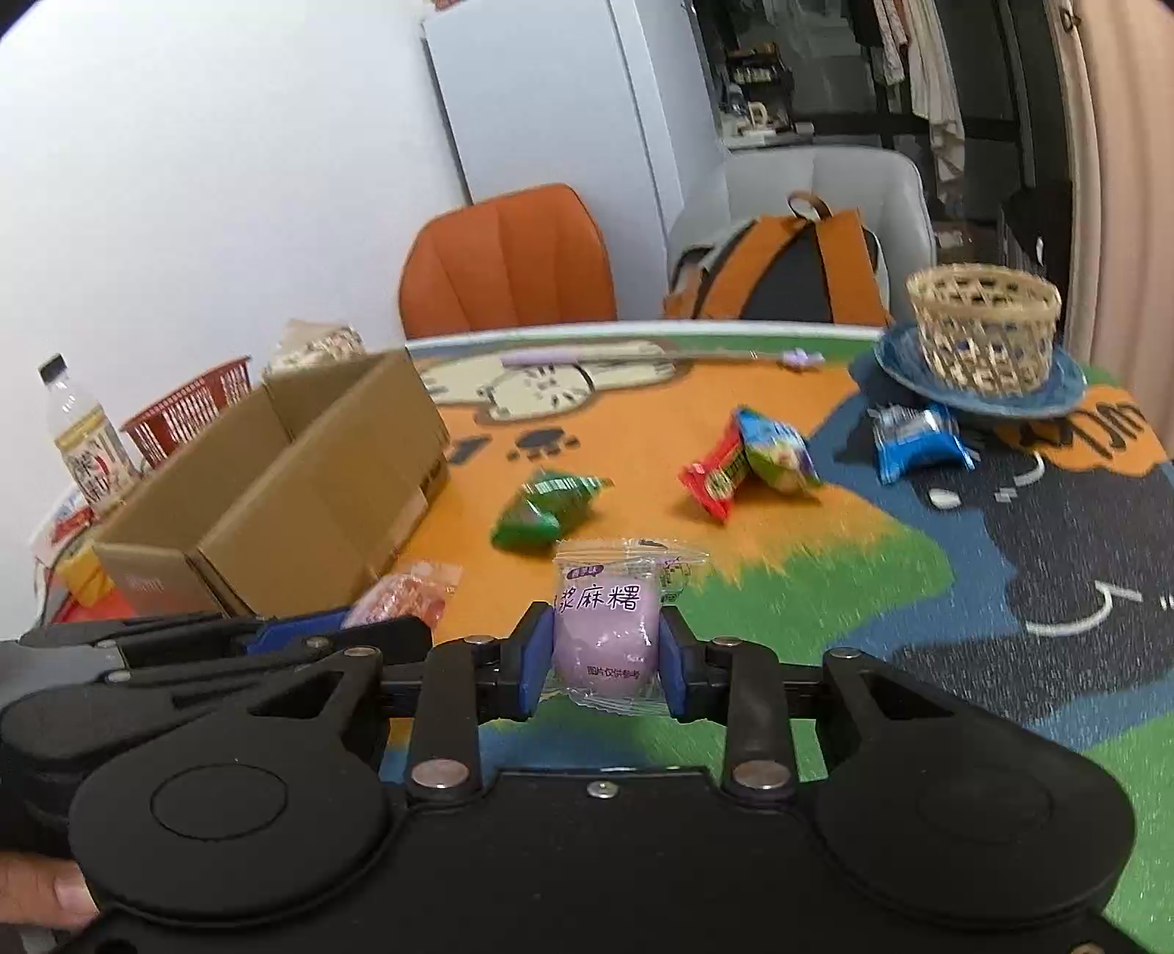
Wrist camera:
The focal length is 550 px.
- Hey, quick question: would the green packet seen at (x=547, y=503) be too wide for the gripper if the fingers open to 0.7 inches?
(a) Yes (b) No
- (a) Yes
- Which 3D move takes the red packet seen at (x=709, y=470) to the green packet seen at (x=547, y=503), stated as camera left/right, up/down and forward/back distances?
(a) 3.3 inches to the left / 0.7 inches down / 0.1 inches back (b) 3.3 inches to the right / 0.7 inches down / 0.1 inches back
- (a) 3.3 inches to the left / 0.7 inches down / 0.1 inches back
